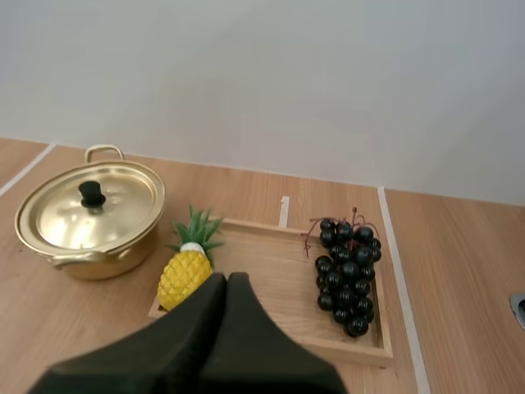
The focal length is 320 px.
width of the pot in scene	7 inches
